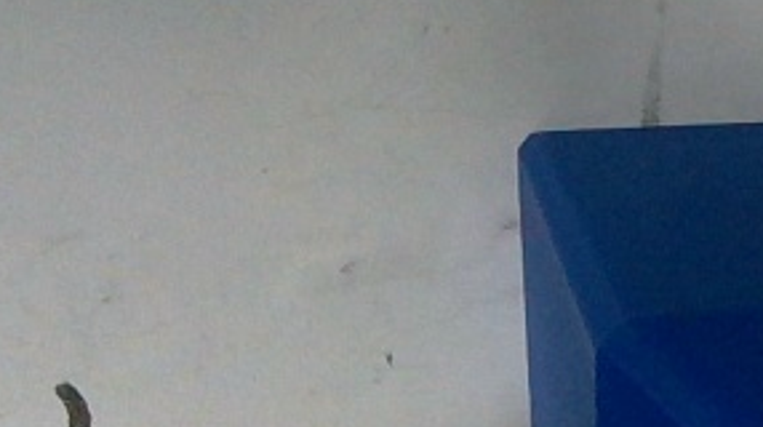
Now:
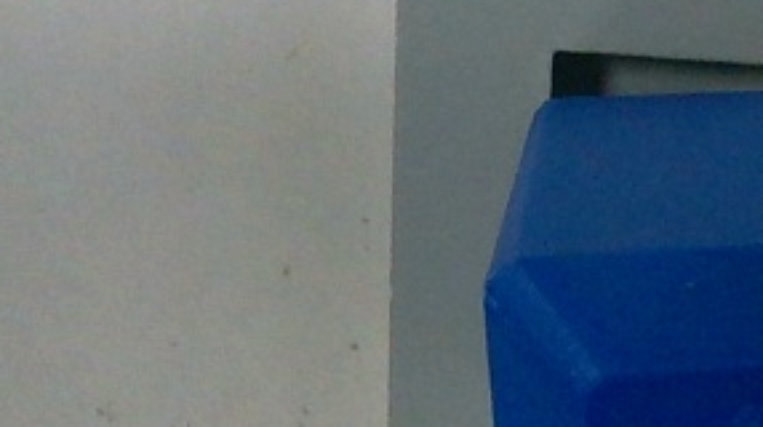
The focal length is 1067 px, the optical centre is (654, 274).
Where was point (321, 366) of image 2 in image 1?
out of view
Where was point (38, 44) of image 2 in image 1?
out of view
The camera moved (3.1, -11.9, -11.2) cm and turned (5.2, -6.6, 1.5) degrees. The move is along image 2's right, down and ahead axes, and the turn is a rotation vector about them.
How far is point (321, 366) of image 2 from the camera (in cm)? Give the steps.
In image 1: out of view, so can't triangulate
Depth ≈ 22.5 cm
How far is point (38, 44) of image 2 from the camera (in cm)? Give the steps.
In image 1: out of view, so can't triangulate
Depth ≈ 20.5 cm
